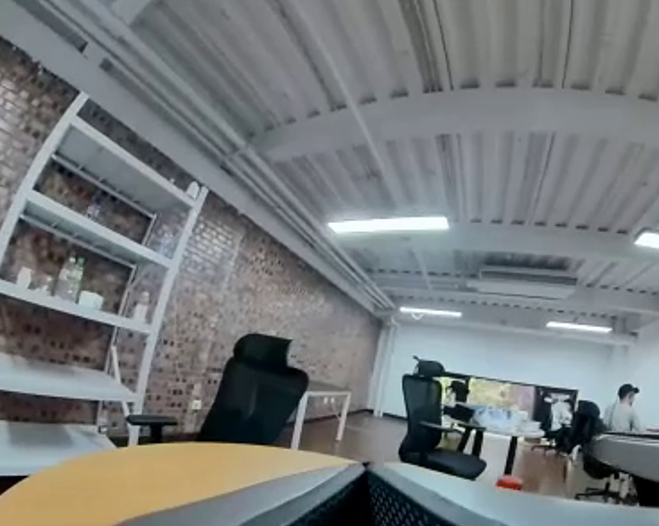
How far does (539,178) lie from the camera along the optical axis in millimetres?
1952

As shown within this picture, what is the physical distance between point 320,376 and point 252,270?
2121 millimetres

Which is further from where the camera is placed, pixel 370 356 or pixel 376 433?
pixel 370 356

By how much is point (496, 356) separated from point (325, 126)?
473.6cm

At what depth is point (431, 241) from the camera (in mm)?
3088

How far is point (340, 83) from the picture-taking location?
1462 mm

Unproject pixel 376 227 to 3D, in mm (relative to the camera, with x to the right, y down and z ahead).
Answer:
(420, -336, 2487)

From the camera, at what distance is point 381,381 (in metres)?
5.20

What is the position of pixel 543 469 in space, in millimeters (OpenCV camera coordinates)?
(2829, 2650, 2258)

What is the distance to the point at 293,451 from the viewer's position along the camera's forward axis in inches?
28.46

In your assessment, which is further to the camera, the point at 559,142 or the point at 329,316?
the point at 329,316

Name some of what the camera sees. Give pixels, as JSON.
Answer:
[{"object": "worktop", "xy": [101, 492]}]

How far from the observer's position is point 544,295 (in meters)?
3.13

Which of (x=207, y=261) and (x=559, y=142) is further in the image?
(x=207, y=261)

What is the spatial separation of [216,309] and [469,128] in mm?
2598

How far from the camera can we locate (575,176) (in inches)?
69.48

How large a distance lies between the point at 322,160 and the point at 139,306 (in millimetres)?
2015

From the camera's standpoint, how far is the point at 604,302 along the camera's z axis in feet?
9.56
